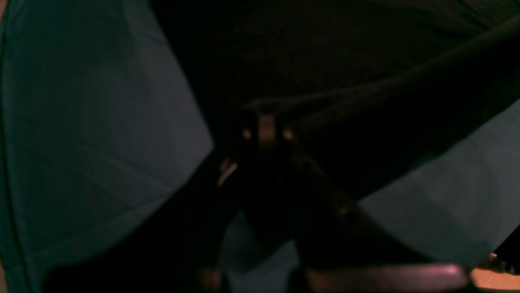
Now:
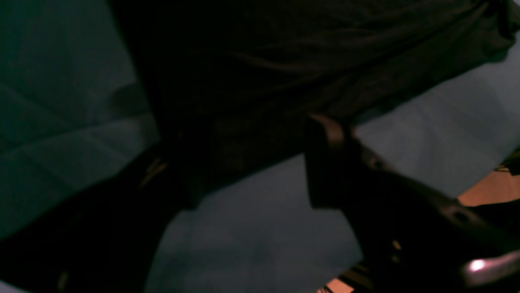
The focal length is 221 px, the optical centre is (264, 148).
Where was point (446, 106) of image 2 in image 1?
[506, 141]
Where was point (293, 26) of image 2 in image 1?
[342, 83]
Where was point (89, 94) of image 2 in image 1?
[185, 162]
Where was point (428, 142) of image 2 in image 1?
[489, 181]
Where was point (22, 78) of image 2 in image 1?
[138, 154]
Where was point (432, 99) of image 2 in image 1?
[489, 136]
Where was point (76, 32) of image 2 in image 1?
[173, 113]
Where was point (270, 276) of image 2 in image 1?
out of view
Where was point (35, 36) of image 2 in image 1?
[145, 120]
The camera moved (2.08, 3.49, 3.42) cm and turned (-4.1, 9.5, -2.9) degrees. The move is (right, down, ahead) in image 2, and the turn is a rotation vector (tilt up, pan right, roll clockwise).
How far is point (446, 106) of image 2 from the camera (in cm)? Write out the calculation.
Match in image 1: (506, 141)
Lens distortion: too large to triangulate
Depth by eye ≈ 25.5 cm
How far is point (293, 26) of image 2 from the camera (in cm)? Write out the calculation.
Match in image 1: (342, 83)
Lens distortion: small
Corrected for the turn = (342, 83) rotated by (4.1, -9.5, 2.9) degrees = (307, 72)
Disparity in y = 72 - 26 = 46 px
Pixels from centre = 72 - 148 = -76 px
Depth = (focal length * move down - pixels from centre * move ahead) / disparity = (221 * 3.49 - (-76) * 3.42) / 46 = (771.29 - (-259.92)) / 46 = 1031.21 / 46 = 22.4 cm
